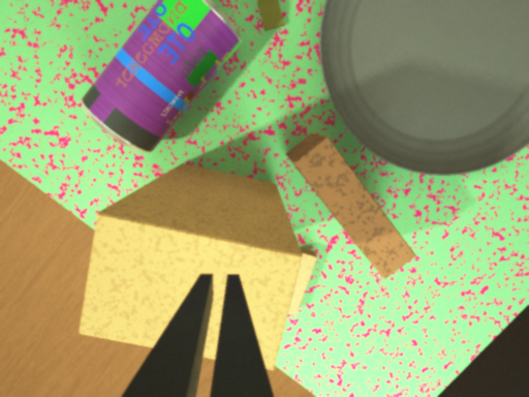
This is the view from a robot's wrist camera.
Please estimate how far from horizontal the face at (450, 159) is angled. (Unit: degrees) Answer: 25
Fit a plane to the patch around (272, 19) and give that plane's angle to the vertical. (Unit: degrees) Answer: 90
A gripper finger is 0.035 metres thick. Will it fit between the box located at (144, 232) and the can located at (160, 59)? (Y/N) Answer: N.
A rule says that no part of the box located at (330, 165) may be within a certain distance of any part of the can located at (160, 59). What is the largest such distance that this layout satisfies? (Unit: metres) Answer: 0.087
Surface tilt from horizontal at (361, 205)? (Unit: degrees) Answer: 0
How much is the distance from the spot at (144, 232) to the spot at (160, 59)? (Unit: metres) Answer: 0.168
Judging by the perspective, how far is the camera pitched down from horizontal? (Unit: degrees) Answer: 79
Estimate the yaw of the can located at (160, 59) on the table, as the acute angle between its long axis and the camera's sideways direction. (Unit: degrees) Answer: 49
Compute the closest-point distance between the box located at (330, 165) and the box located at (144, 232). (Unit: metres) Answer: 0.023
